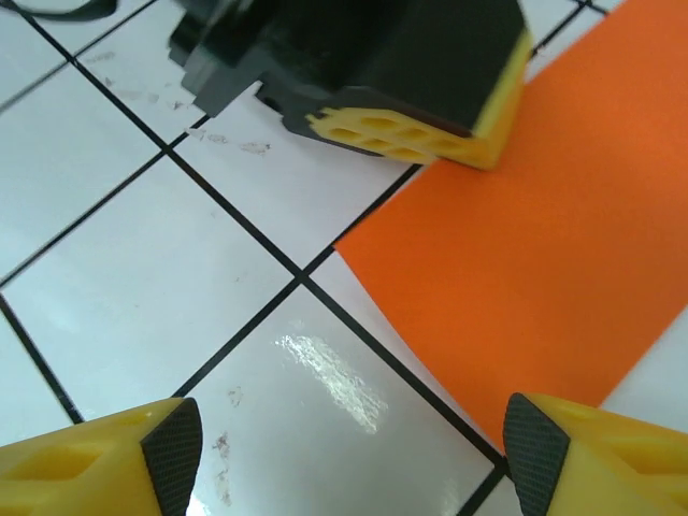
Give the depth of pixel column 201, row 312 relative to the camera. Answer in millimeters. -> 174 millimeters.
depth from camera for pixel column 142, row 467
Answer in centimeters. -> 7.0 centimeters.
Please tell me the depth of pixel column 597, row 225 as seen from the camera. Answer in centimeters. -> 16.4 centimeters.
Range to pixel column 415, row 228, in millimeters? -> 172 millimeters.
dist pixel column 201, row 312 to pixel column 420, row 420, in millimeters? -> 96 millimeters.
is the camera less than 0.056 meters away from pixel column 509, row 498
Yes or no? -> No.
